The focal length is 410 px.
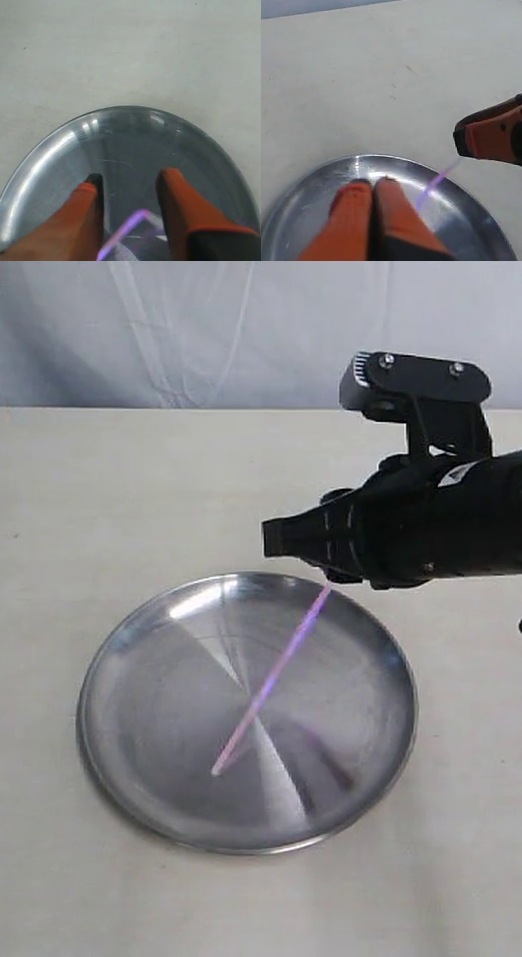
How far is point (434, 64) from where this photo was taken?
0.635 m

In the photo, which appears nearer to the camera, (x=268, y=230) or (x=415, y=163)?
(x=268, y=230)

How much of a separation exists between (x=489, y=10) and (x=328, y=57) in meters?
0.367

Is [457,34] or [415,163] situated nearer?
[415,163]

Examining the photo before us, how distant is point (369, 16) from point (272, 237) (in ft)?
1.423

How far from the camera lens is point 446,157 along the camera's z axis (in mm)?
509

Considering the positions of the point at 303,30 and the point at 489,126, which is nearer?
the point at 489,126

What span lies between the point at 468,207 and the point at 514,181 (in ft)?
0.262

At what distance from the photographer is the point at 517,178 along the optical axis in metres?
0.516

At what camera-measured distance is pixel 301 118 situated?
50.8 centimetres

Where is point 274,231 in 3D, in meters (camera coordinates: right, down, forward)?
(-0.110, 0.094, 0.391)

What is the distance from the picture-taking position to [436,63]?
0.638 meters

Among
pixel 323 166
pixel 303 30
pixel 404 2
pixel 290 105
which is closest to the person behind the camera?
pixel 323 166

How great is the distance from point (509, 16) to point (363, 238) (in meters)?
0.793

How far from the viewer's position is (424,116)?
55.1cm

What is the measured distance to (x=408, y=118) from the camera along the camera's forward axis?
0.543 m

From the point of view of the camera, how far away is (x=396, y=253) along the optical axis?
8.0 cm

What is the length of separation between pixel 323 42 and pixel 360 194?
0.548 metres

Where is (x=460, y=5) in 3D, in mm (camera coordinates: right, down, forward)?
(133, -241, 784)

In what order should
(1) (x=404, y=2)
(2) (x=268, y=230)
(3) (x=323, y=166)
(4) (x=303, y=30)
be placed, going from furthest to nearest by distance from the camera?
1. (1) (x=404, y=2)
2. (4) (x=303, y=30)
3. (3) (x=323, y=166)
4. (2) (x=268, y=230)

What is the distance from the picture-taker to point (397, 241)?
8.4 centimetres

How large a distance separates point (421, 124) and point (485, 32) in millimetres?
285

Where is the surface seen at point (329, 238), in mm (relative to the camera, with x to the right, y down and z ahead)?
(-12, 22, 84)
